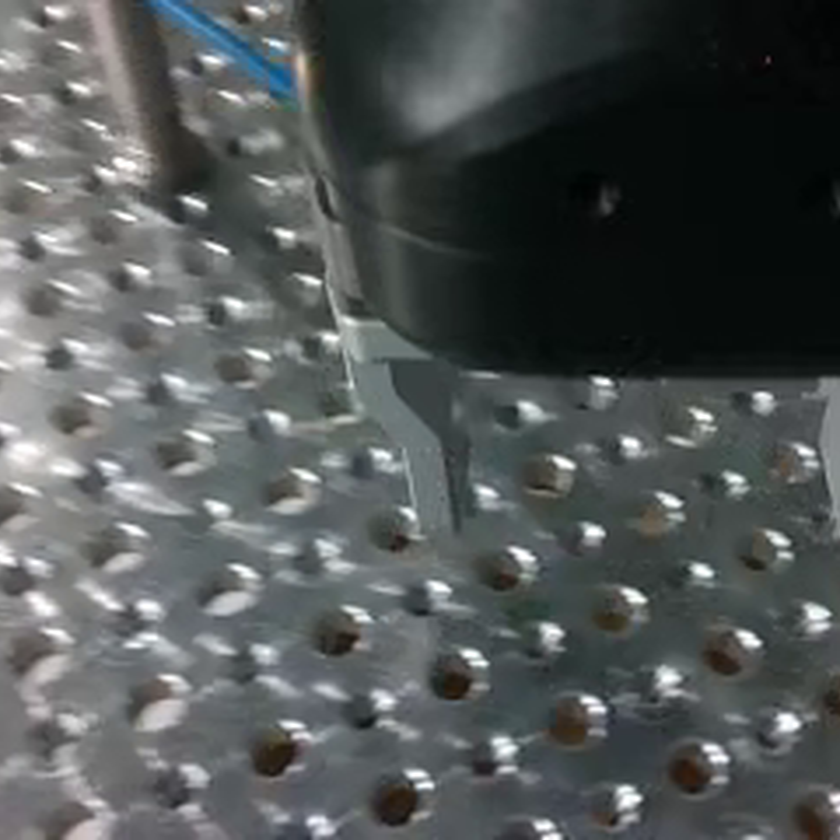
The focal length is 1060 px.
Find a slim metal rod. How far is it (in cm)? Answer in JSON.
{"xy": [159, 145], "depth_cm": 20.9}
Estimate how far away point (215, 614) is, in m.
0.17
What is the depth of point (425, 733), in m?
0.16
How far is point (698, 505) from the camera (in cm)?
18.8
